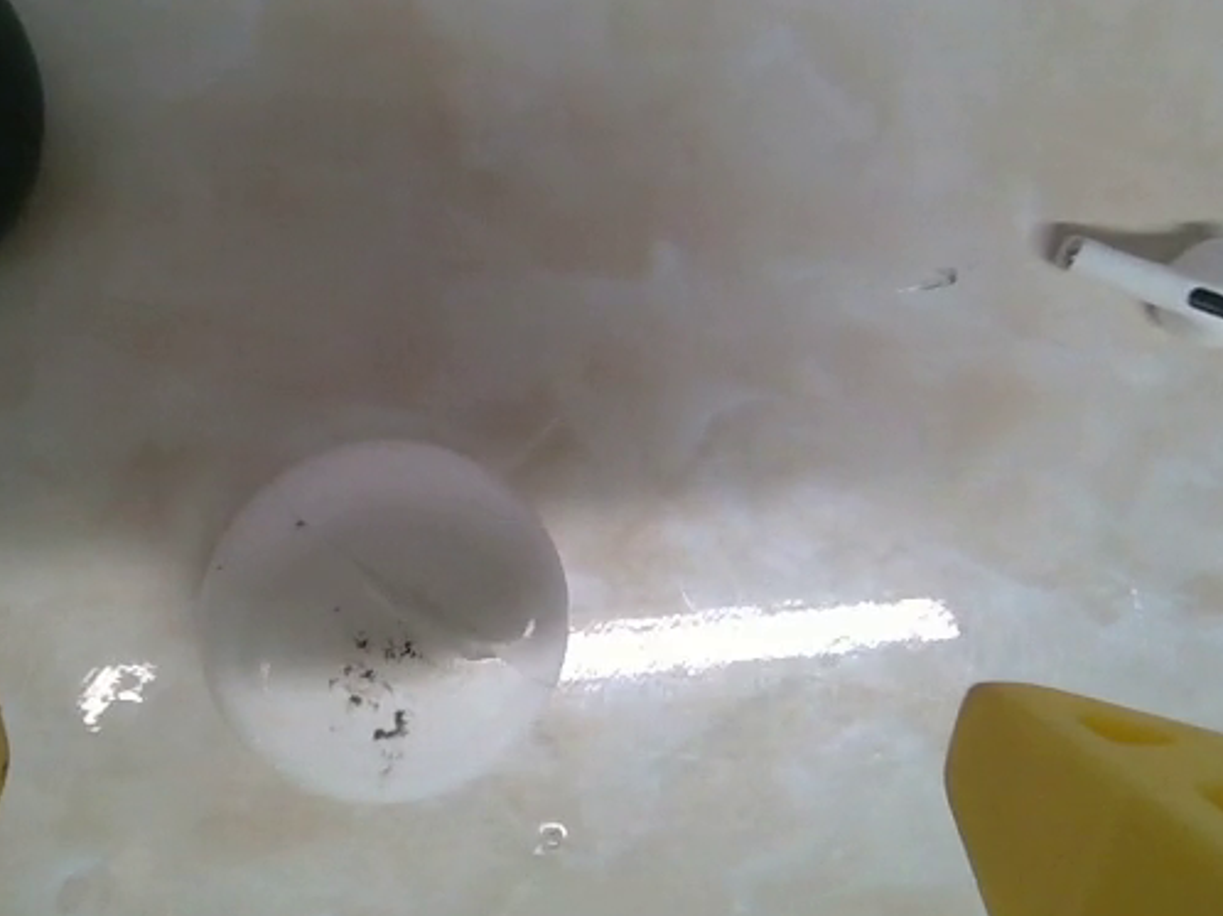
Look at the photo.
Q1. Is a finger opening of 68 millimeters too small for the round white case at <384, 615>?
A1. no

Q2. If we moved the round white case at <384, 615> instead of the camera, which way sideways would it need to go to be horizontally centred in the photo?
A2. right

